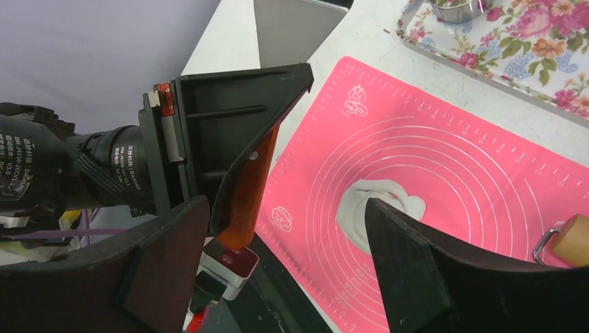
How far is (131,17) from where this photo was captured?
596mm

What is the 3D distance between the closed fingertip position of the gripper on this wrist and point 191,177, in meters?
0.069

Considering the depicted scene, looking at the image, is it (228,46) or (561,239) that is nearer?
(561,239)

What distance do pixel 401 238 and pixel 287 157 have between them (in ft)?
1.230

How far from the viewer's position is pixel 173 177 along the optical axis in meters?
0.189

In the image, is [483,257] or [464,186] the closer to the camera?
[483,257]

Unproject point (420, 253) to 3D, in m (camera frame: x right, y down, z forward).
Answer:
(0.037, 0.025, 0.085)

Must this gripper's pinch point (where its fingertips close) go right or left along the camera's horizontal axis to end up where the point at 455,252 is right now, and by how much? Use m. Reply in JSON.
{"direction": "right", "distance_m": 0.045}

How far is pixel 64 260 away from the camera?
7.0cm

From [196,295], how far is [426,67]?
348mm

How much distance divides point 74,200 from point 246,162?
123mm

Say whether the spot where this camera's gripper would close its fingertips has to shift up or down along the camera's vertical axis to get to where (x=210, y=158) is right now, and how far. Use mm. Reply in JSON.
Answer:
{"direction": "up", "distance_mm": 23}

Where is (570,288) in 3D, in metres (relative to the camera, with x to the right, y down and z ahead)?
(0.041, 0.018, 0.044)

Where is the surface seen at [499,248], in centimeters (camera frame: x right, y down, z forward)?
(20.6, 8.2, 29.6)

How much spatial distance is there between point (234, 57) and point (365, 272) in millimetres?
450

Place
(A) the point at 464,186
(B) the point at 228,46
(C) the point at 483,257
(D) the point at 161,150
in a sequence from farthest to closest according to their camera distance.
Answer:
(B) the point at 228,46 → (A) the point at 464,186 → (D) the point at 161,150 → (C) the point at 483,257

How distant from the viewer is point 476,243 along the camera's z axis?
30.8cm

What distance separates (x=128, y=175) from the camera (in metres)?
0.193

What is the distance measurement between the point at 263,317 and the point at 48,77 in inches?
23.52

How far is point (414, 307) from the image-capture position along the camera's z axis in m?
0.090

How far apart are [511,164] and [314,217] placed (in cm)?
23.8

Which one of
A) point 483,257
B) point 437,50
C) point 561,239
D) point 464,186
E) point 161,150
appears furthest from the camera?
point 437,50

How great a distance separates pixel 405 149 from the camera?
365 millimetres

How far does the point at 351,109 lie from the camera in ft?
1.368

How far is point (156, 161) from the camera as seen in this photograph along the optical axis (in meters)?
0.180

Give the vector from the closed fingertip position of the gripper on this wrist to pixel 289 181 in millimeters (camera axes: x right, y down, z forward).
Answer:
(0, 5, 312)
